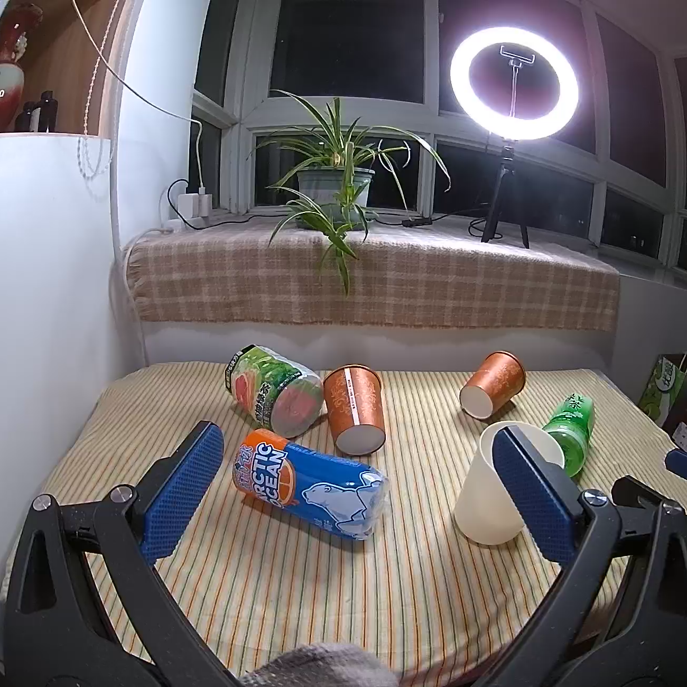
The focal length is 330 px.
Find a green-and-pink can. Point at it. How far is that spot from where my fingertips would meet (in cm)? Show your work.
Where the fingertips would meet: pixel (354, 420), depth ≈ 13.1 cm
Green-and-pink can: pixel (275, 391), depth ≈ 31.2 cm
Ahead = object depth - fingertip depth = 31.2 - 13.1 = 18.1 cm
Right of the fingertips ≈ -7.8 cm
Down from the fingertips ≈ 2.1 cm
Distance = √(ahead² + right² + down²) = √(18.1² + (-7.8)² + 2.1²) = 19.8 cm
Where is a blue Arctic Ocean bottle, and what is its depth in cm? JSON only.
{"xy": [309, 483], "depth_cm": 22.6}
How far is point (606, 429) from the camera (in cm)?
35.4
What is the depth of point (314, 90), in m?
0.941
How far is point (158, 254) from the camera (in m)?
0.437
